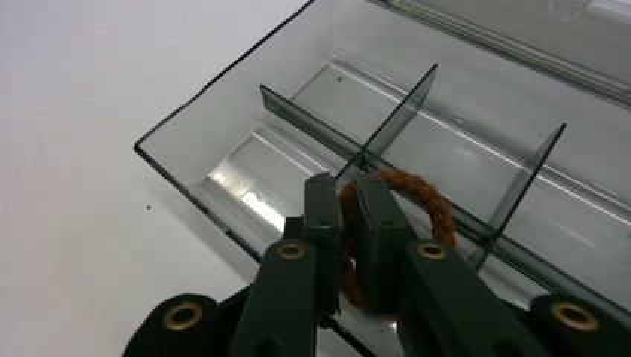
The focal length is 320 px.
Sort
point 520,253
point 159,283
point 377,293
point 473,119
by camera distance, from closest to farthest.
point 377,293 → point 520,253 → point 159,283 → point 473,119

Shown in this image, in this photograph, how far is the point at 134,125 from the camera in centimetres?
18.1

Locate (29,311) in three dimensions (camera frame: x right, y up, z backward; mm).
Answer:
(-122, -57, -137)

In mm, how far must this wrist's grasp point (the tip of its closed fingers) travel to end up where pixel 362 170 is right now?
38

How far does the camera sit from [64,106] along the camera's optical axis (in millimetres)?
193

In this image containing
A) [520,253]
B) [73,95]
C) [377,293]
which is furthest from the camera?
[73,95]

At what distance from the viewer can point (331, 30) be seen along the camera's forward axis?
172mm

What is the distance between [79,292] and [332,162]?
12.6 centimetres

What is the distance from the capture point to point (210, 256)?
0.466ft

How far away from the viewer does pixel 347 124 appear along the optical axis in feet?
0.553

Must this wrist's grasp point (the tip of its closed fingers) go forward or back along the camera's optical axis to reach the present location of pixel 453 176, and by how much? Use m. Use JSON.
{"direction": "forward", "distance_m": 0.037}

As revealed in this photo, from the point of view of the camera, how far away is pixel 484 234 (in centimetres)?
11.9

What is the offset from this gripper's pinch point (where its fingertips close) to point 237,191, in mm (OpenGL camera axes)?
(-46, 0, -43)

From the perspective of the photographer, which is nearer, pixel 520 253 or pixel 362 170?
pixel 520 253

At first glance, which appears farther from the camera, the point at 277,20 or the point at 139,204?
the point at 277,20

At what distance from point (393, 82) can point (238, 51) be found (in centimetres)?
9.8

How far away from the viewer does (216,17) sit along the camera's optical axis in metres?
0.222

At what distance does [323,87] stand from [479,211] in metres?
0.103

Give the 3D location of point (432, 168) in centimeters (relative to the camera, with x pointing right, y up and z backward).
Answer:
(5.5, 0.4, -15.2)

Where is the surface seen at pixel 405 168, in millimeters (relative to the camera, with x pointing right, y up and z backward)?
(43, 4, -153)

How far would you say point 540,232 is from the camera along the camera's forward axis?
133mm

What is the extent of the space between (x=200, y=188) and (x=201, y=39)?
0.366ft

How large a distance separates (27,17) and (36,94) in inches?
3.47

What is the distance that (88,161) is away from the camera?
0.172 meters

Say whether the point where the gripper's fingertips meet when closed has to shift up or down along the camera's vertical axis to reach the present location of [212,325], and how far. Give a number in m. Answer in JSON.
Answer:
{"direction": "down", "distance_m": 0.017}

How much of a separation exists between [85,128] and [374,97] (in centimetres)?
16.4

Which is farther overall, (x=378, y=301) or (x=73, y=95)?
(x=73, y=95)
